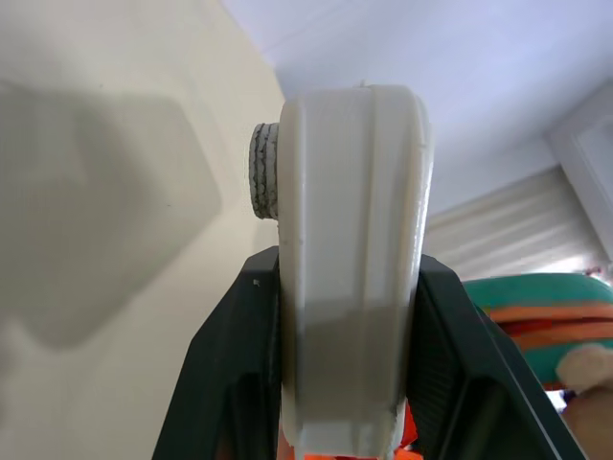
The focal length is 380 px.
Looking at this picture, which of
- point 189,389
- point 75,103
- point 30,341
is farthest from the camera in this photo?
point 75,103

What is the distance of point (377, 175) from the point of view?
2.52 inches

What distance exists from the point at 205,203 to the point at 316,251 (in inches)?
9.64

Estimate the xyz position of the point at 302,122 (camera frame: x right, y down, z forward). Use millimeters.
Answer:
(-1, -19, 65)

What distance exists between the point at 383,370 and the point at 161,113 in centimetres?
26.9

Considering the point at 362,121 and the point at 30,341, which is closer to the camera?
the point at 362,121

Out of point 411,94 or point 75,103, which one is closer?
point 411,94

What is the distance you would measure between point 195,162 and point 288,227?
10.19 inches

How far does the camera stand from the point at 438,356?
60 mm

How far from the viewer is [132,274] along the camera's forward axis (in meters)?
0.202

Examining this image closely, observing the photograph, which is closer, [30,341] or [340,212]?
[340,212]

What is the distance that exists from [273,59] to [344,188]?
0.655m

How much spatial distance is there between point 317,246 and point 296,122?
22mm

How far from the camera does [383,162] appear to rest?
0.210 feet

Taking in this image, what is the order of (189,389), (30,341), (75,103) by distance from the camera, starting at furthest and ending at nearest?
(75,103)
(30,341)
(189,389)

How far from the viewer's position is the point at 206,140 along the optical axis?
0.332 metres

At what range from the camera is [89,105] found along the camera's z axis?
21.3cm

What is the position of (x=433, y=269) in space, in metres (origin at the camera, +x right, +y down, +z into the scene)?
(0.025, 0.007, 0.074)

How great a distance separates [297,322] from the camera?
0.070 meters

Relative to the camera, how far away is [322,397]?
75 mm

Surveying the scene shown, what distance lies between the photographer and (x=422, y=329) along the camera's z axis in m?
0.066

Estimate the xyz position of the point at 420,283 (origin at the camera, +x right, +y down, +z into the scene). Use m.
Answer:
(0.021, 0.010, 0.071)

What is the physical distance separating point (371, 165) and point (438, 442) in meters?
0.047
